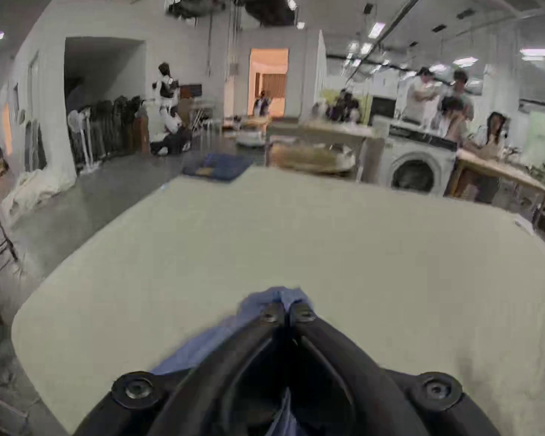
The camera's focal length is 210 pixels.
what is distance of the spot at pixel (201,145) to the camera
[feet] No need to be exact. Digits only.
13
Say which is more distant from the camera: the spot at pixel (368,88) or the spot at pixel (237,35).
spot at pixel (368,88)
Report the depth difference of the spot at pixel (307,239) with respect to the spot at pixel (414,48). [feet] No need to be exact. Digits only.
-15
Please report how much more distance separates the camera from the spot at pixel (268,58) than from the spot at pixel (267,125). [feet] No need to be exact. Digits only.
12
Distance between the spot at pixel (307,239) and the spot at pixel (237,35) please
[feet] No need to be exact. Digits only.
22
